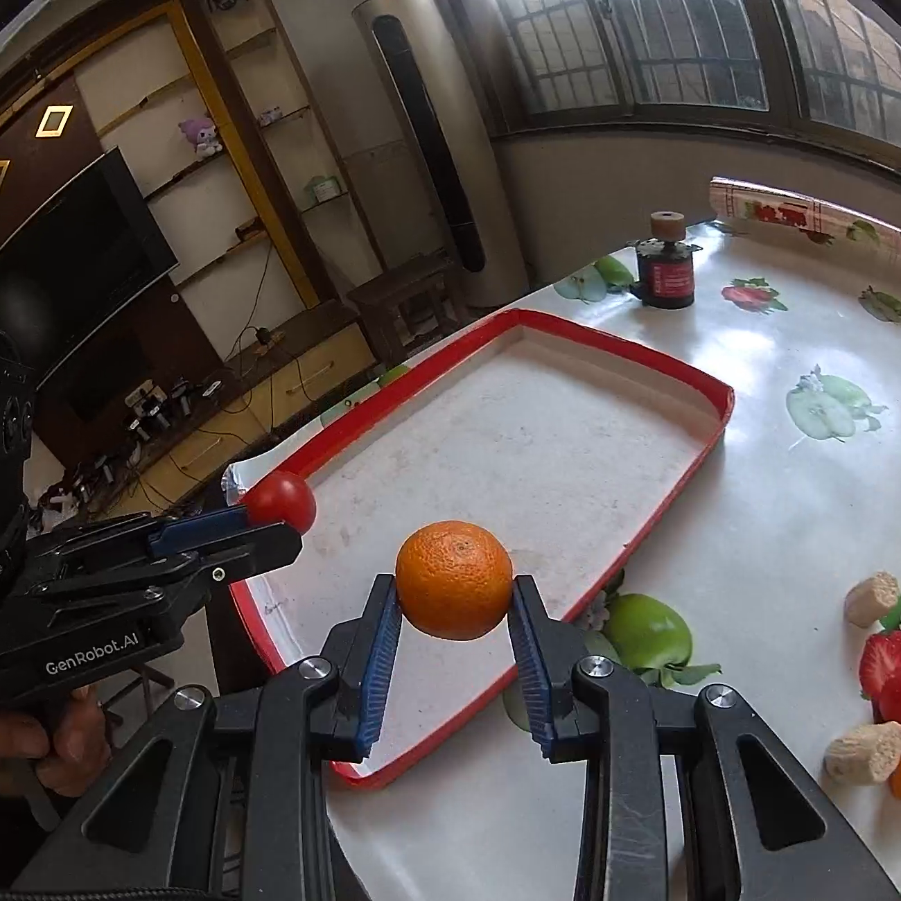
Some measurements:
camera frame: the location of the orange at (453, 574) relative to the tomato at (280, 495), as left/right, up/down, forward/back distances? (in m) Use signs: + is right and down and forward.
[0.074, 0.018, -0.061]

At a 0.054 meters opening, is the orange at (453, 574) narrow enough for the gripper fingers? Reply YES or NO.
YES

